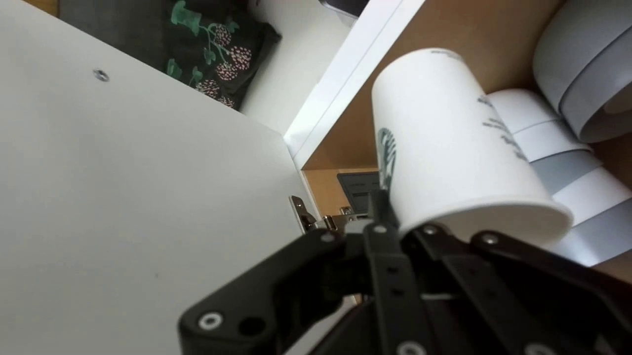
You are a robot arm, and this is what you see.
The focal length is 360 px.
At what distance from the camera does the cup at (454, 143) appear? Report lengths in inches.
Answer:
The camera is 5.5 in from the cup at (454, 143).
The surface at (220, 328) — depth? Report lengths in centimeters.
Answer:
Its depth is about 8.3 cm.
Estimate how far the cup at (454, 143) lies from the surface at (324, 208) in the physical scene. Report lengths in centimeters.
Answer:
They're about 24.6 cm apart.
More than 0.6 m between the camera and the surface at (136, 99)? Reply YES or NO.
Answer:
NO
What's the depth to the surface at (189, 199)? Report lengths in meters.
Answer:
The depth is 0.231 m.
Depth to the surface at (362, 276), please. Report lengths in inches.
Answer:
The surface at (362, 276) sits about 4.9 in away.
